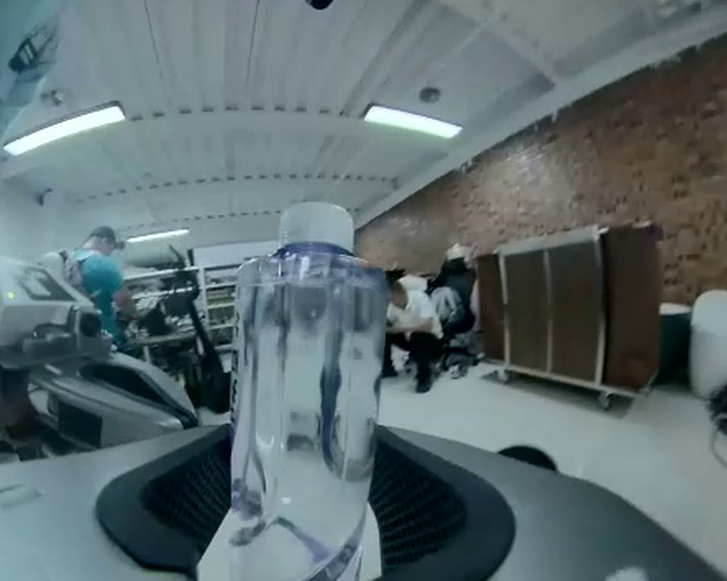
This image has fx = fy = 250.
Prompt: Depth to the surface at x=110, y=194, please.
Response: 248 cm

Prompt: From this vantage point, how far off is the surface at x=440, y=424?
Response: 151 cm

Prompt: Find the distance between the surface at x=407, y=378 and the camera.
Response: 247 cm

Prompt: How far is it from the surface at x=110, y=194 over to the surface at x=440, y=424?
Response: 505 cm

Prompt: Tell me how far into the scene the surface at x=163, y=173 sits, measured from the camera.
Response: 262 cm

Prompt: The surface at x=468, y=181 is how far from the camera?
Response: 345 cm

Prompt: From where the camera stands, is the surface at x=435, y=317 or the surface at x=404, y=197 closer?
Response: The surface at x=435, y=317

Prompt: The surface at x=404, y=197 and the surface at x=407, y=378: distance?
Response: 346 cm

